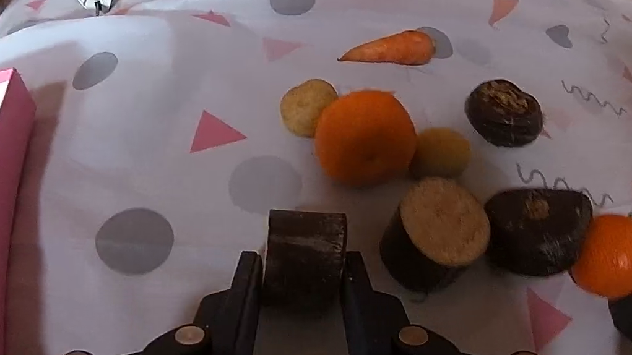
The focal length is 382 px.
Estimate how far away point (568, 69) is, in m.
0.239
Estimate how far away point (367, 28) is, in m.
0.238
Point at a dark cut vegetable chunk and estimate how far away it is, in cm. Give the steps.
Position in the image: (305, 257)
Opposite edges: (264, 258), (343, 265)
Span in pixels = sqrt((343 - 264)^2 + (265 - 258)^2) = 79 px
Actual span: about 2.3 cm
Depth = focal length * actual span / span in pixels = 382 * 2.3 / 79 = 11.1 cm
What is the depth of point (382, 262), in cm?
13.6
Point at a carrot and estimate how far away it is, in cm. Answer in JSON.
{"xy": [390, 48], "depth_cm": 21.4}
